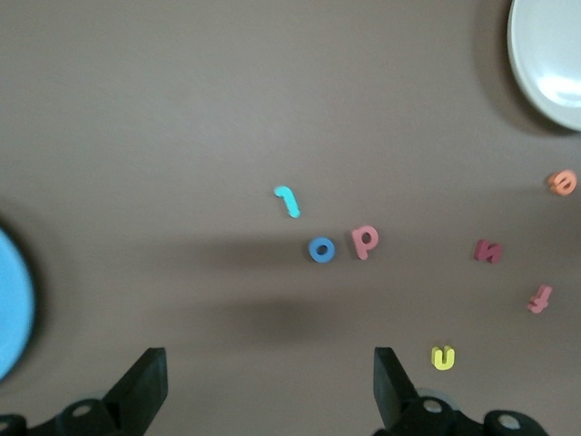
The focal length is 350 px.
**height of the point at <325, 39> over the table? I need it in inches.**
0.0

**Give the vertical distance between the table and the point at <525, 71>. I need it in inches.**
0.7

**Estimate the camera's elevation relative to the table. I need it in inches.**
13.5

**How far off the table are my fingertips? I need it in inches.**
7.4

